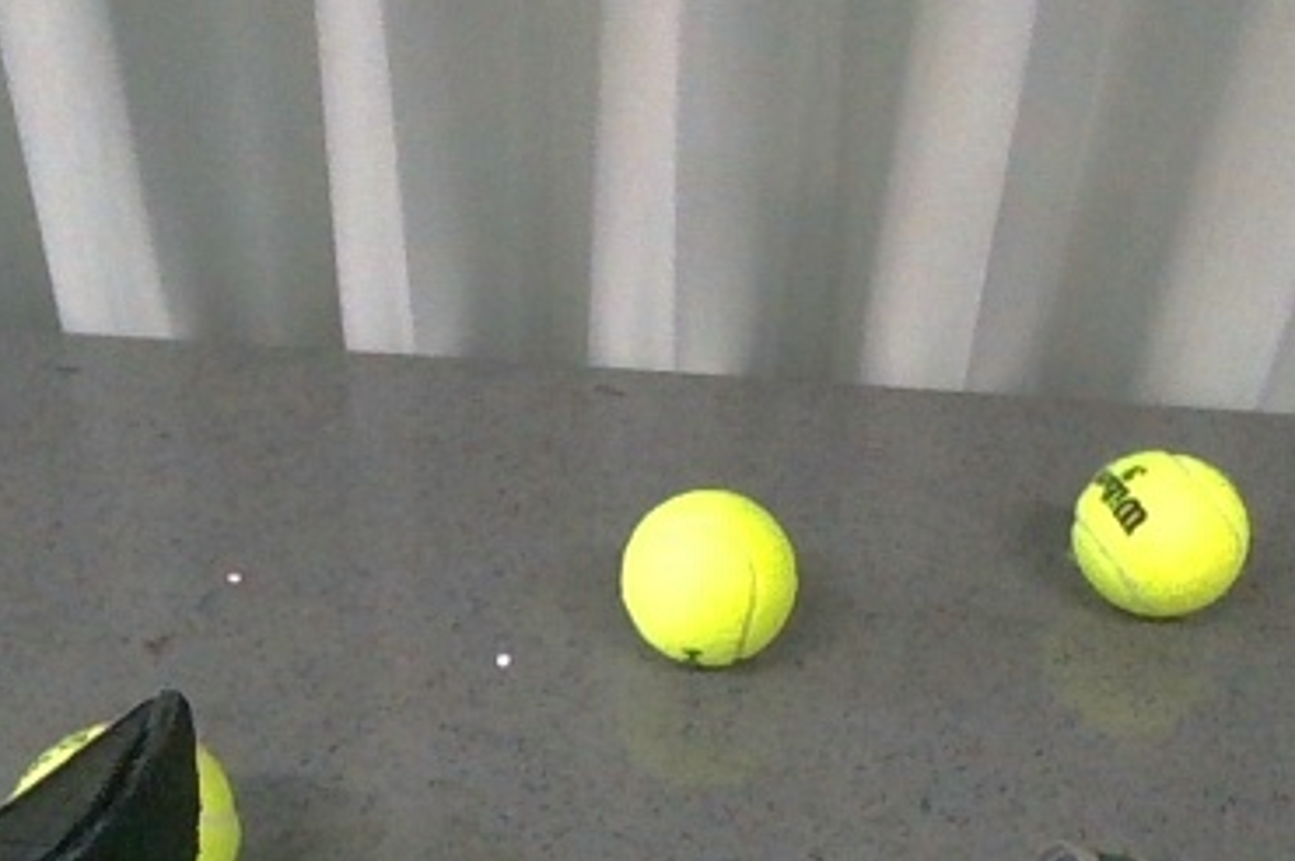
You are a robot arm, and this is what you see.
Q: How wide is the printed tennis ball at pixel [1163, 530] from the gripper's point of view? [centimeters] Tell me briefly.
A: Approximately 6.8 centimeters.
